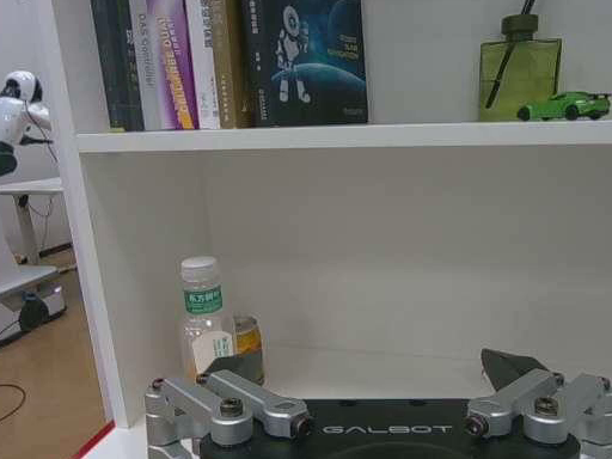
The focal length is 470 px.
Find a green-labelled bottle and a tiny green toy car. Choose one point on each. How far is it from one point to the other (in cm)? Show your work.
Green-labelled bottle: at (206, 322), depth ≈ 52.4 cm
Tiny green toy car: at (564, 104), depth ≈ 40.2 cm
Offset in the image plane ≈ 40.2 cm
Depth offset = 52.4 - 40.2 = 12.2 cm
Straight-line distance = sqrt(offset in the image plane^2 + depth offset^2) = sqrt(40.2^2 + 12.2^2) = 42.0 cm
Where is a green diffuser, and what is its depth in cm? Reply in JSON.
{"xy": [516, 74], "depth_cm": 55.1}
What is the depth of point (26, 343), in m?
2.51
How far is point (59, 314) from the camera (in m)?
2.86
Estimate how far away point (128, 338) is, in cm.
55.3
